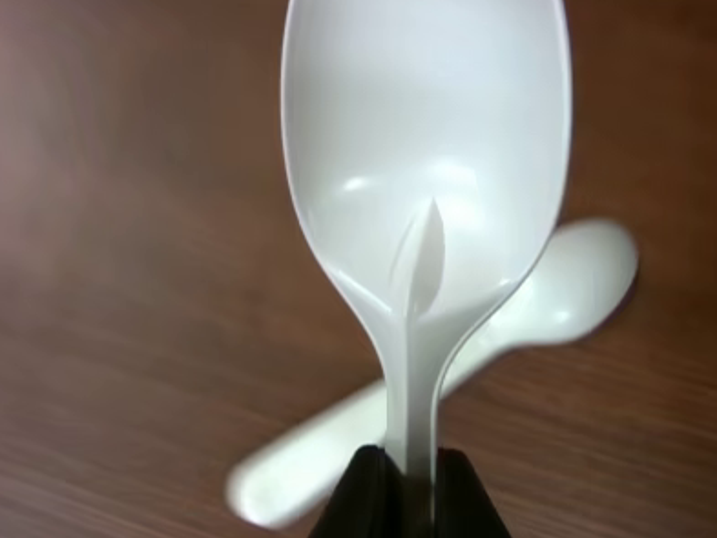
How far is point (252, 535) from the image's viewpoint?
0.660ft

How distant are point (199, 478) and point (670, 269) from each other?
6.80 inches

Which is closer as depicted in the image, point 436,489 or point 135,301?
point 436,489

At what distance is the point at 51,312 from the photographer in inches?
8.25

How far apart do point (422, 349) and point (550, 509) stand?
0.428 feet

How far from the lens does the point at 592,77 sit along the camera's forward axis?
195 mm

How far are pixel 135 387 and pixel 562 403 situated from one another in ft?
0.47

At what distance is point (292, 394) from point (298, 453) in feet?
0.06

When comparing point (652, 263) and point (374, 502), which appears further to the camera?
point (652, 263)

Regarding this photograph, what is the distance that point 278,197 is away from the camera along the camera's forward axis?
20.3cm

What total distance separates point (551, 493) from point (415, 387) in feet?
0.41

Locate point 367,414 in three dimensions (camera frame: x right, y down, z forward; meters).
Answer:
(0.003, 0.048, 0.196)

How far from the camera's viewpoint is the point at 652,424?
0.19 metres

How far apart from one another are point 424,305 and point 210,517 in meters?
0.14

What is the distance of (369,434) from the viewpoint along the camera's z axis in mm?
196

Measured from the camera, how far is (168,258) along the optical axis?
0.21m

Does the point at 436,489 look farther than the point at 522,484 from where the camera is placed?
No

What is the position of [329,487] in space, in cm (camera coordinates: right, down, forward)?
(-0.9, 7.3, 19.9)

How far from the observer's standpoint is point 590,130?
194mm

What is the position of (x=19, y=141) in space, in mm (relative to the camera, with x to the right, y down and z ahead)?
(-116, -44, 212)

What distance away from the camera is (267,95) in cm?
20.5
